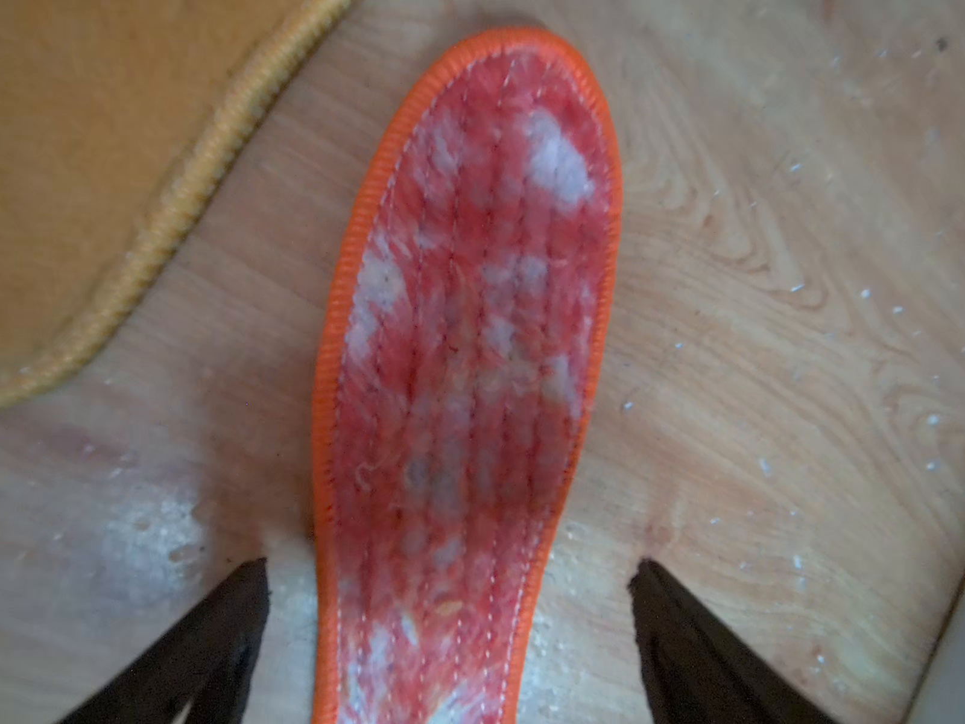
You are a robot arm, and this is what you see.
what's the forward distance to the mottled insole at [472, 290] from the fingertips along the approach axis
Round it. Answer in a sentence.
The mottled insole lies ahead of the gripper tips, along the gripper axis, by 3 cm.
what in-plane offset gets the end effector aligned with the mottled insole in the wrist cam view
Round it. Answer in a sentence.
The planar move that aligns the end effector with the mottled insole is 1 cm to the right and 6 cm up.
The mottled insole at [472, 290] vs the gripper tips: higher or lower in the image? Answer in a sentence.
The mottled insole at [472, 290] is higher in the image.
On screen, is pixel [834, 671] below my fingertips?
Yes.
